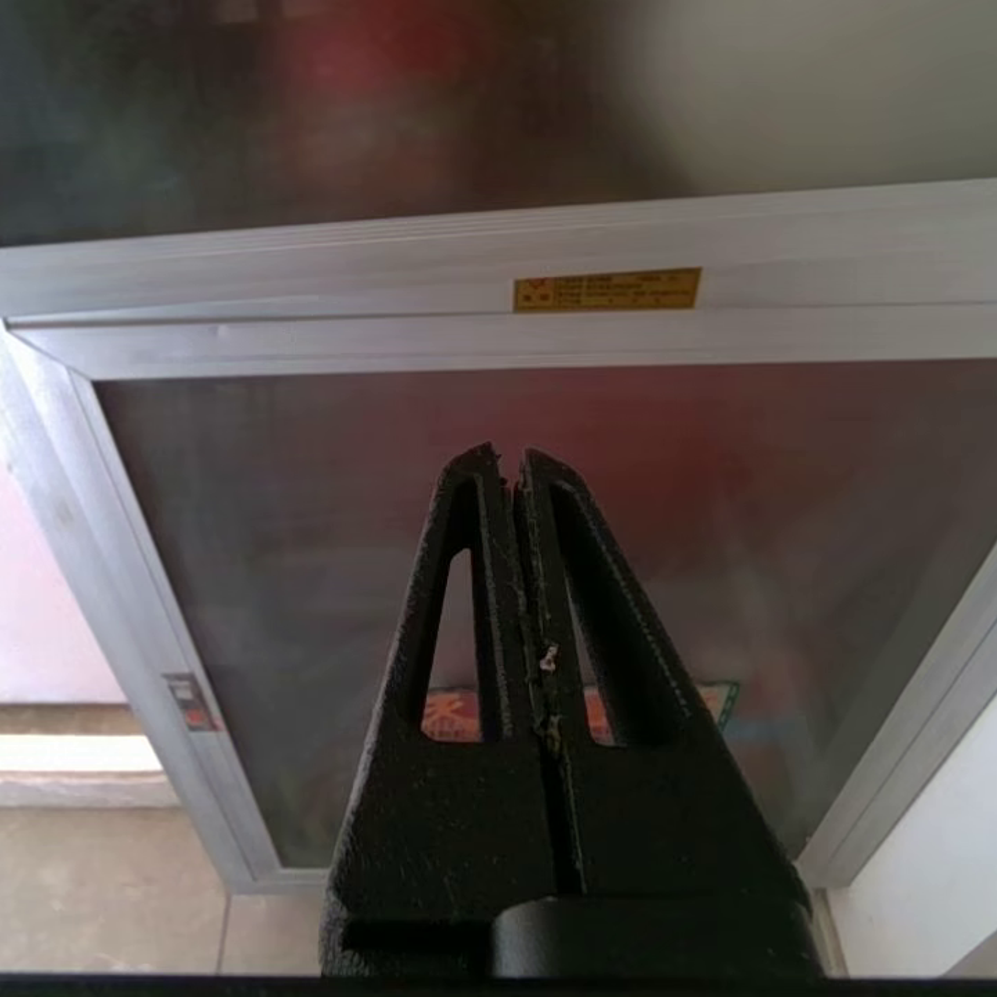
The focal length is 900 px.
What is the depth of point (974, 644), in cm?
63.8
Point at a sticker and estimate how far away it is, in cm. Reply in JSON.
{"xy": [654, 288], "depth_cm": 44.0}
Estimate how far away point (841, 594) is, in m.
0.607
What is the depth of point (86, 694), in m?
1.140
